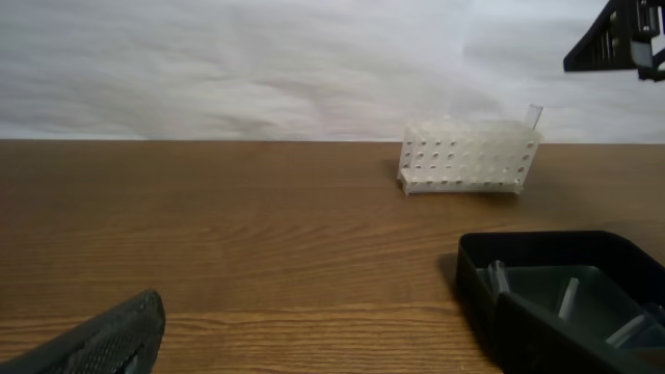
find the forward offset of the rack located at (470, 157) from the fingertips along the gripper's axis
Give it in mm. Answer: Approx. 378mm.
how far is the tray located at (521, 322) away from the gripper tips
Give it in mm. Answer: Approx. 50mm.
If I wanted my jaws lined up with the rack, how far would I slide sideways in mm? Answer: Right 177mm.
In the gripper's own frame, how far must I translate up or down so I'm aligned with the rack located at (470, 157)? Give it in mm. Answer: Down 97mm.
